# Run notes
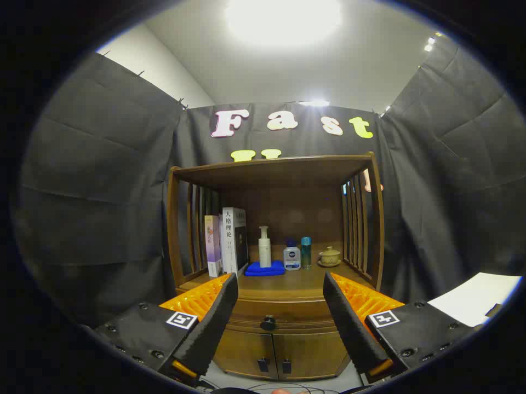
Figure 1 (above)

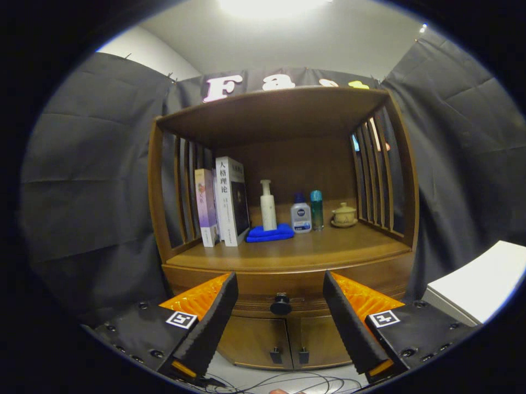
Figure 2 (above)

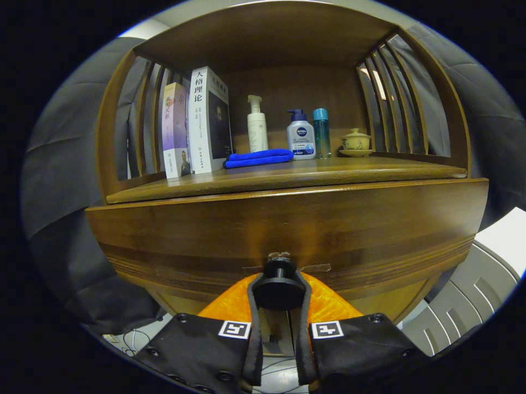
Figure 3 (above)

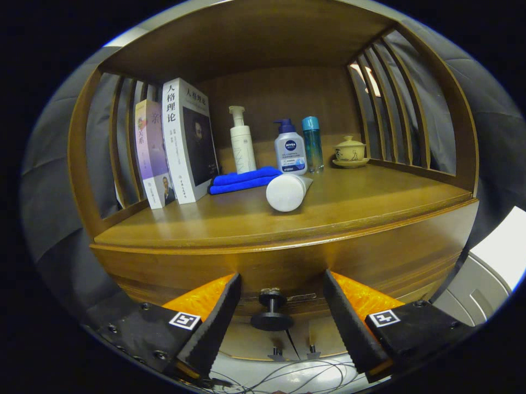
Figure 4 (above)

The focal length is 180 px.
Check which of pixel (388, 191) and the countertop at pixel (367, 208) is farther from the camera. Pixel (388, 191), by depth.
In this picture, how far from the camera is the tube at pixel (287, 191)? Roughly 6.5 inches.
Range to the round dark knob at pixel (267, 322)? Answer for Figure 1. Depth: 12.9 inches.
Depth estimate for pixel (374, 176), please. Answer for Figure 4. Around 10.3 inches.
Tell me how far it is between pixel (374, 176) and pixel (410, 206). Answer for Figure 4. Somewhere around 5.8 inches.
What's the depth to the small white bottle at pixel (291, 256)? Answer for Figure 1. 23.5 inches, roughly.
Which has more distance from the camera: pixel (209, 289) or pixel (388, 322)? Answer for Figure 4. Pixel (209, 289) is deeper.
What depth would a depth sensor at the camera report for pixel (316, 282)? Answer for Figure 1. Roughly 17.9 inches.
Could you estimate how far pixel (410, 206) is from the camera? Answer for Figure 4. That's 5.1 inches.
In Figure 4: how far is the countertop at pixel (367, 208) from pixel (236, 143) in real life Estimated: 11.8 inches.
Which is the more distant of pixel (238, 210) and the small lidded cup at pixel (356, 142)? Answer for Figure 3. The small lidded cup at pixel (356, 142), it's more distant.
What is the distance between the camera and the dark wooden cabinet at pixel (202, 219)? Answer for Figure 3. About 5.4 inches.
